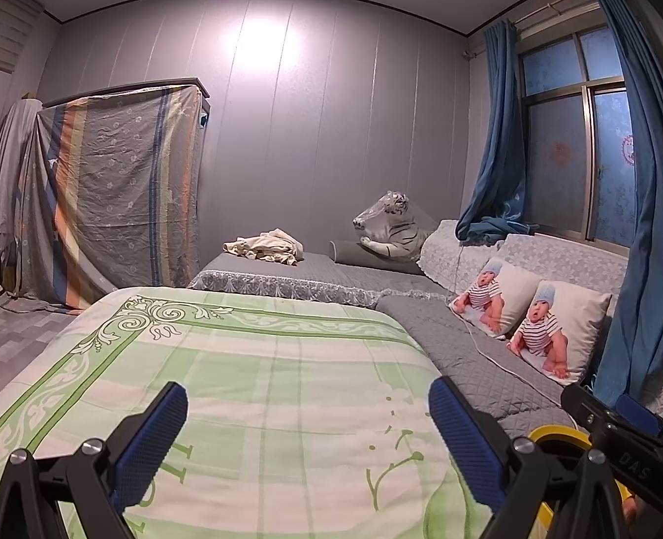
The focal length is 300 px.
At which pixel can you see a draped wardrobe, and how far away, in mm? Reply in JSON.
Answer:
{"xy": [110, 195], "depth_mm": 1604}

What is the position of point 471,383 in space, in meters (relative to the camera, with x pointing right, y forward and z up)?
(0.397, 0.739, -0.307)

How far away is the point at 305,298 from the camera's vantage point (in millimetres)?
1507

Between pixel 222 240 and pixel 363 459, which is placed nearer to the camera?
pixel 363 459

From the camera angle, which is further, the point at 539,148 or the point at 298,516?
the point at 539,148

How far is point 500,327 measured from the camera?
1162 mm

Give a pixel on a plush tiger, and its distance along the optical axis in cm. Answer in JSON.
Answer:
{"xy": [389, 227], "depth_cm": 230.3}

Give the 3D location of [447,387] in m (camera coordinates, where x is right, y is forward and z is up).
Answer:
(0.042, 0.097, -0.041)

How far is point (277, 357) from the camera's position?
0.488m

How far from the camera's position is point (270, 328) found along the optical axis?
1.943 ft

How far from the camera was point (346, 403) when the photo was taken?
39.0 centimetres

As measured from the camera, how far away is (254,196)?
7.481 feet

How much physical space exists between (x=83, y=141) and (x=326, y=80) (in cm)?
194.0

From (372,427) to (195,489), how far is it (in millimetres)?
228

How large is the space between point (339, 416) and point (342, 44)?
9.223 feet

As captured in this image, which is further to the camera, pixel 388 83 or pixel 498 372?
pixel 388 83

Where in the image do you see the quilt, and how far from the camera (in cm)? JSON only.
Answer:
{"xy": [258, 382], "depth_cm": 41.0}

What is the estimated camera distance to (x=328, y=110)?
2238mm

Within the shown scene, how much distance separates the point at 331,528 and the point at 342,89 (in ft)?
8.763

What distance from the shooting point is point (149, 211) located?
168.6cm
